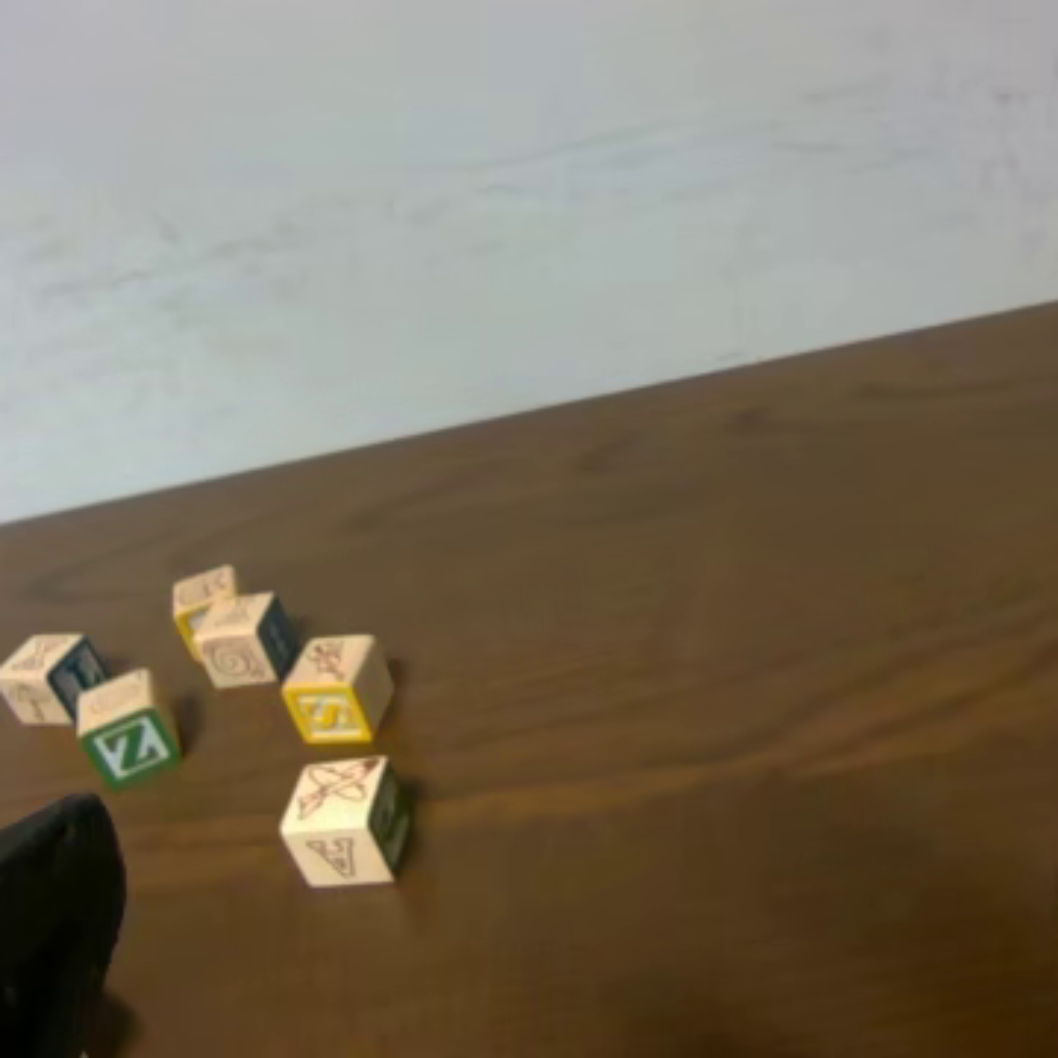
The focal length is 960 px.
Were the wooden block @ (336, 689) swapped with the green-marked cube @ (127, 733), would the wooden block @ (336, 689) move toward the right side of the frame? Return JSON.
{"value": "no"}
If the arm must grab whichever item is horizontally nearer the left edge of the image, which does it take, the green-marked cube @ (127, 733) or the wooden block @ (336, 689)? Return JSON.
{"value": "the green-marked cube"}
